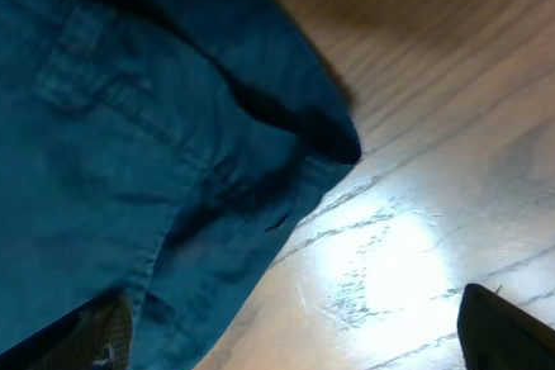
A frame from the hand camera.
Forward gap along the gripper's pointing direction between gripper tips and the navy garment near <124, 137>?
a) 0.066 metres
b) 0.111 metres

b

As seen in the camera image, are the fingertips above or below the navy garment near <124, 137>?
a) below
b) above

a

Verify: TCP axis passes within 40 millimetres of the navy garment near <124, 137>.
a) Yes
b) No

b

